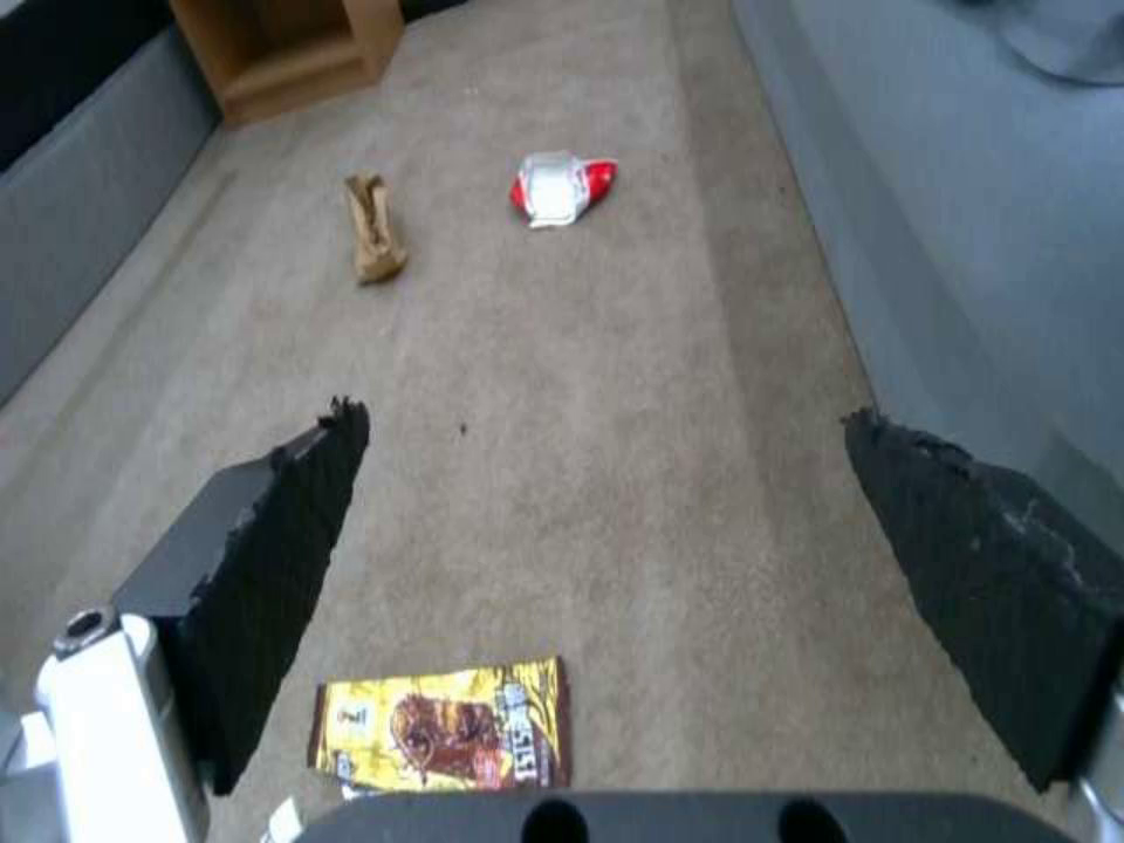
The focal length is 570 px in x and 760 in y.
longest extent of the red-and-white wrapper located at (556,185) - 148 millimeters
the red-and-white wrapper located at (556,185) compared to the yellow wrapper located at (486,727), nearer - the yellow wrapper
